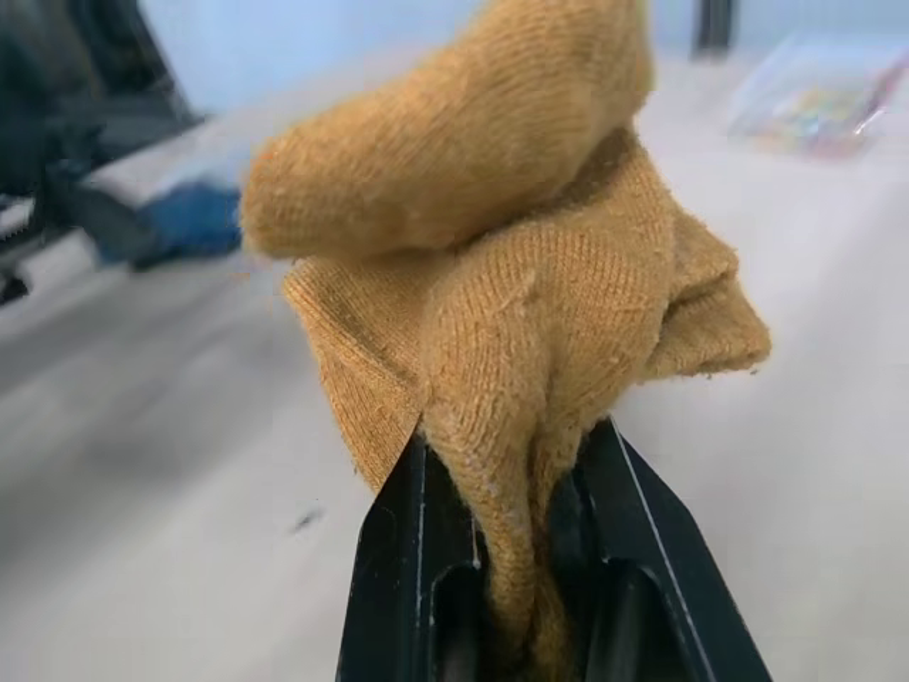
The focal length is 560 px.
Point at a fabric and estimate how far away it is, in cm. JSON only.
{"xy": [503, 269], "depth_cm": 7.0}
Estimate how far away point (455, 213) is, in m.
0.07
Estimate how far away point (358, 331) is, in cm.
10.3
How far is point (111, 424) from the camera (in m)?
0.29
